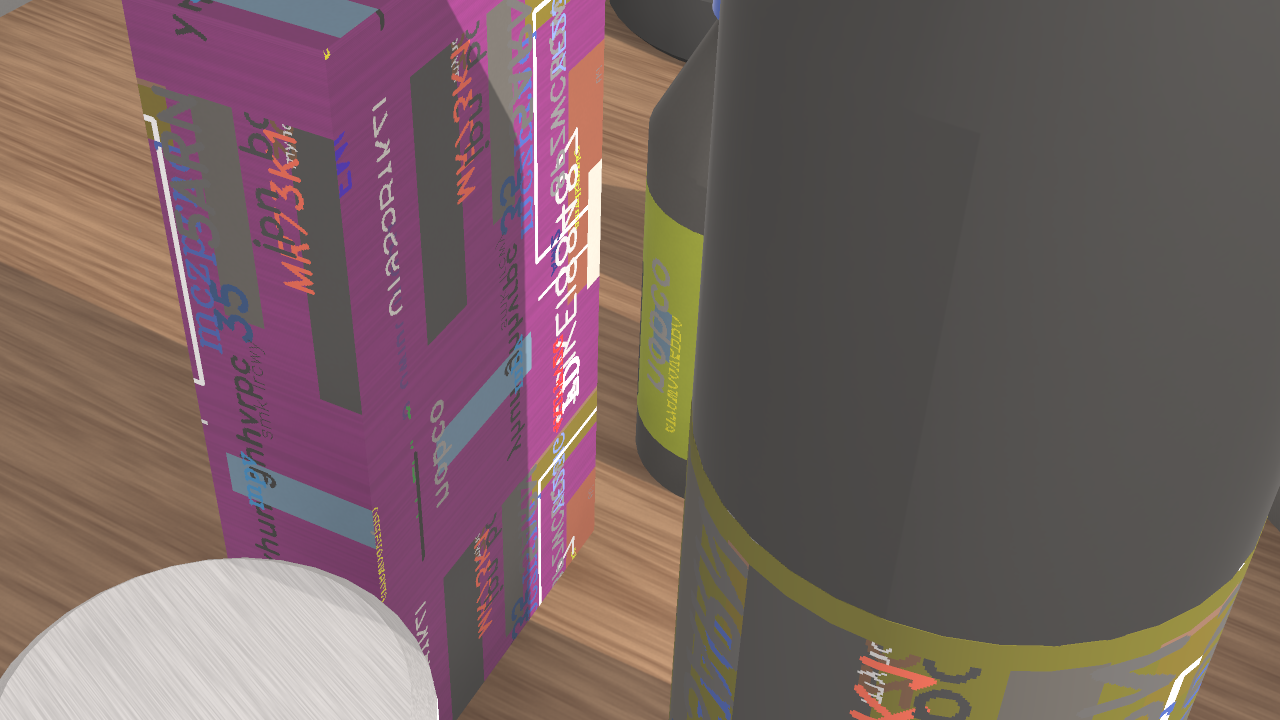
The range from the camera to point x=1161, y=115 is 16.8 cm.
The range from the camera to point x=59, y=448 is 46.3 cm.
The range from the camera to point x=703, y=643 is 26.0 cm.
The range from the camera to point x=494, y=527 is 37.8 cm.
The range from the camera to point x=894, y=602 is 21.8 cm.
The range from the camera to point x=670, y=67 is 63.7 cm.
